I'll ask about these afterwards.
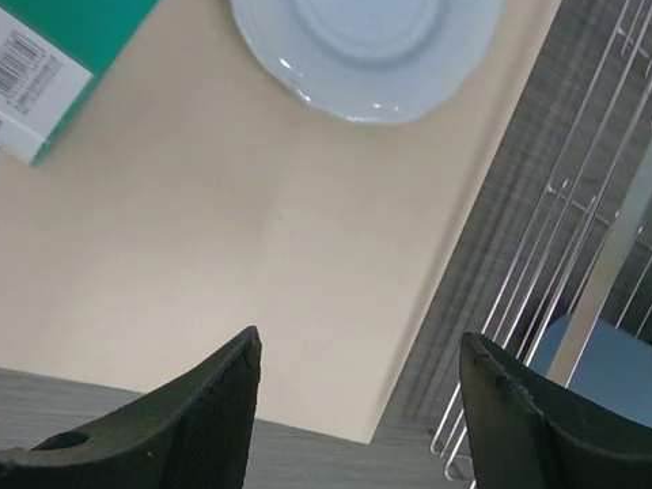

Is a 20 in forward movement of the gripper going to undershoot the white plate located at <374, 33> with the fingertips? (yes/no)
no
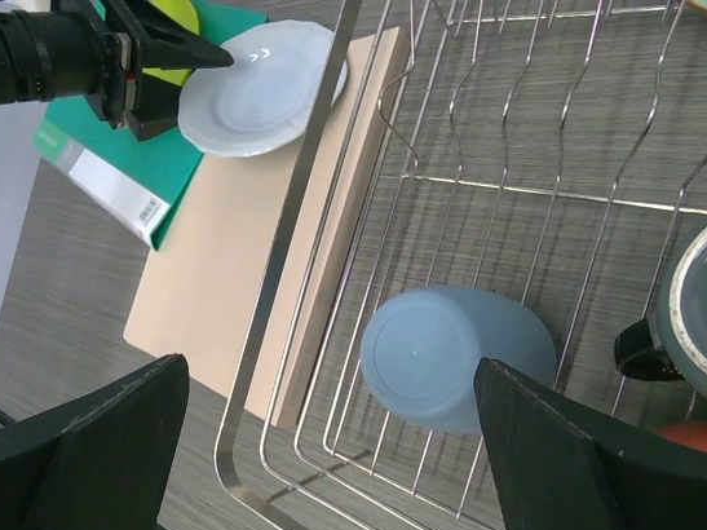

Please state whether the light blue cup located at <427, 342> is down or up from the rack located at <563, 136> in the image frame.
down
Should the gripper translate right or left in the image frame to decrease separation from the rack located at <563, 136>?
right
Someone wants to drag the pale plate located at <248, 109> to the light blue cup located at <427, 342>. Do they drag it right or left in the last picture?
right
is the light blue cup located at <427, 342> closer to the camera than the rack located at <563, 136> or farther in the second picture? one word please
closer
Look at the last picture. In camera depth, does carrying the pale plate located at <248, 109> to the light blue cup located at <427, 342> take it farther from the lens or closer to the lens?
closer
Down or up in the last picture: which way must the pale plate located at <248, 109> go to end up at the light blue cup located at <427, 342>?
down
